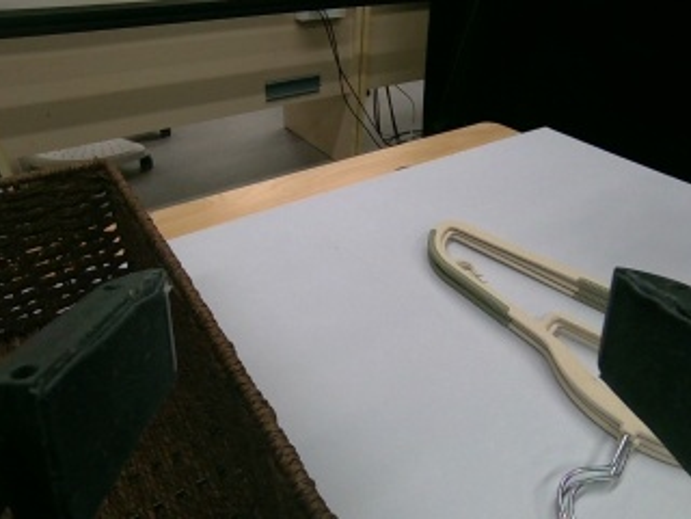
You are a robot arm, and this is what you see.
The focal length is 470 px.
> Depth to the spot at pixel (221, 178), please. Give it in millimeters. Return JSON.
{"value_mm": 1781}
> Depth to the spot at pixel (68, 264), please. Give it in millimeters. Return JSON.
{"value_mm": 335}
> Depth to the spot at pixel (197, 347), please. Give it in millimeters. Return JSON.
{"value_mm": 210}
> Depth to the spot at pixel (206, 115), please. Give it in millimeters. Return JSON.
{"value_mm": 1462}
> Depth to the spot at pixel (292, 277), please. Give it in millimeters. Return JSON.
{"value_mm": 407}
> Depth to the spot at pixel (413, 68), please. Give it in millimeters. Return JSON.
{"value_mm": 1858}
